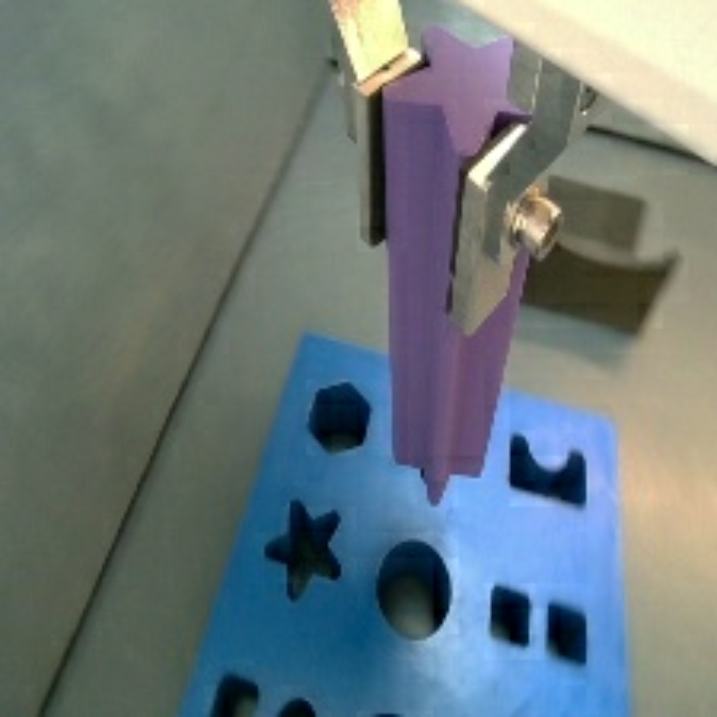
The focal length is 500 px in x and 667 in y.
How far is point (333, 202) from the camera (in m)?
0.509
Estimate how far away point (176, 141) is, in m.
0.420
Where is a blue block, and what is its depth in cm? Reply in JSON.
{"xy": [521, 575], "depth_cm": 29.8}
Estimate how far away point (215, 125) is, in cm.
45.7
